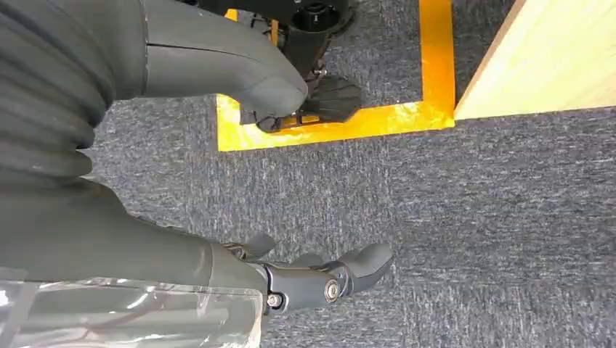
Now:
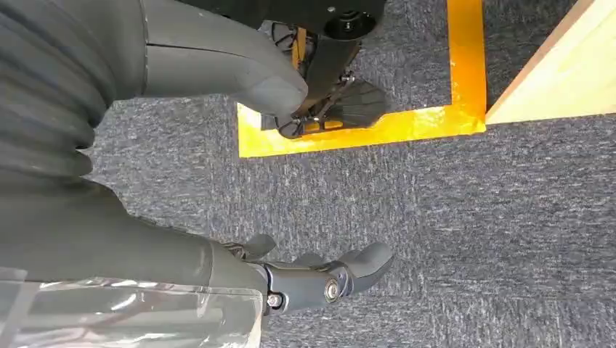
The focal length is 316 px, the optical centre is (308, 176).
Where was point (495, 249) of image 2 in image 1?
[463, 238]
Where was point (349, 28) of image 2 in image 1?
[317, 21]
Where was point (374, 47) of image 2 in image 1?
[350, 45]
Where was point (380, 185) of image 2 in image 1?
[355, 179]
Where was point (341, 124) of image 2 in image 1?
[317, 118]
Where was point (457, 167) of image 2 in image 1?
[427, 161]
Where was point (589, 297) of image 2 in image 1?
[547, 283]
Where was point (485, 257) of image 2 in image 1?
[453, 247]
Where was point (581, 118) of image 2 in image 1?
[541, 114]
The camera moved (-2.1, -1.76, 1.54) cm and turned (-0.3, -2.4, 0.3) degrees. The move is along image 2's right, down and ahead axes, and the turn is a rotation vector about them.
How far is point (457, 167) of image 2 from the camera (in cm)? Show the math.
Match in image 1: (427, 161)
Lens distortion: small
Without the rotation = (427, 161) rotated by (0.3, 2.4, -0.3) degrees = (442, 158)
Shift in x = 442 - 457 = -15 px
Pixels from centre = 442 - 308 = 134 px
Depth = (focal length * move right - pixels from centre * move ahead) / shift = (316 * (-2.1) - 134 * 1.54) / (-15) = (-663.6 - 206.36) / (-15) = -869.96 / (-15) = 58.0 cm
